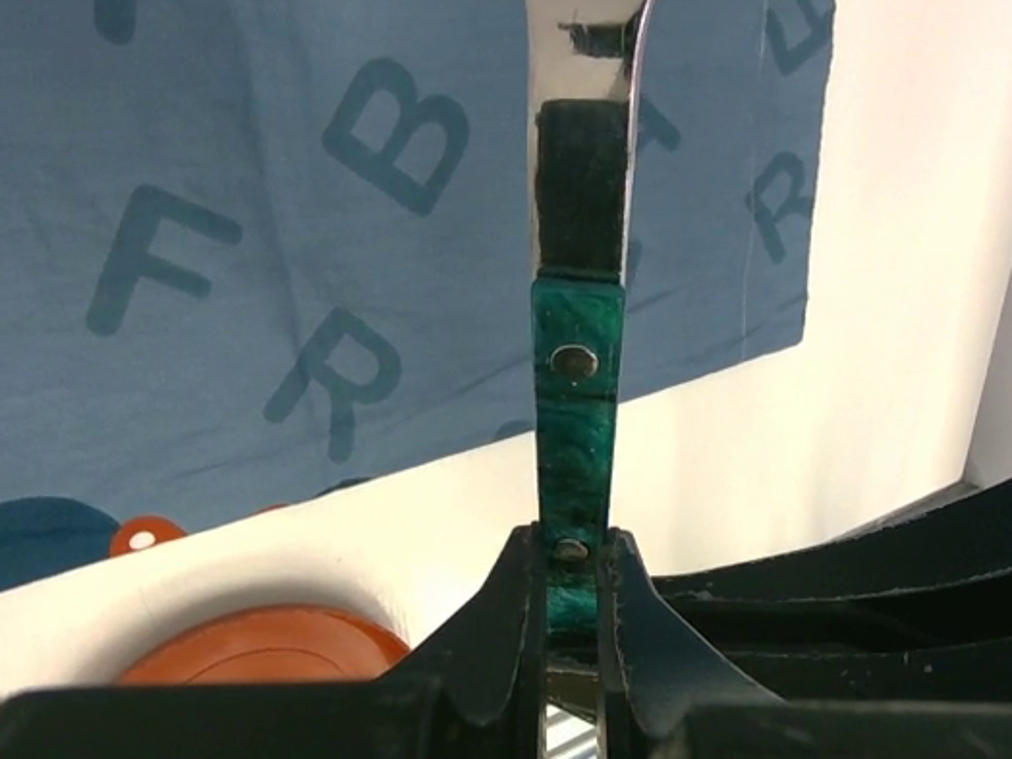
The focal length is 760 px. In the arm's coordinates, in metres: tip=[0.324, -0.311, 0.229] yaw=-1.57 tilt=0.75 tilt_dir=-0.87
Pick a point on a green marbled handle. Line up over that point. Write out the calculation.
Green marbled handle: at (578, 391)
Going straight down, the gripper lands at: (282, 323)
Gap right in the picture ≈ -0.014 m (as if seen from straight overhead; perspective puts the point's pixel right of the landing spot)
Gap up in the picture ≈ 0.040 m (as if seen from straight overhead; perspective puts the point's pixel below the landing spot)
Picture right, in the arm's axes = (cos(yaw), sin(yaw)) = (cos(-1.57), sin(-1.57)) = (0.001, -1.000)
Picture up, in the arm's axes = (-sin(yaw), cos(yaw)) = (1.000, 0.001)
Move = gap right · picture right + gap up · picture up = -0.014 · (0.001, -1.000) + 0.040 · (1.000, 0.001) = (0.040, 0.014) m
Target = tip + move = (0.324, -0.311) + (0.040, 0.014) = (0.364, -0.297) m
Length of the move = √(0.040² + 0.014²) = 0.042 m
Already lined up (within 0.02 m)? 0.042 ≥ 0.02, so no
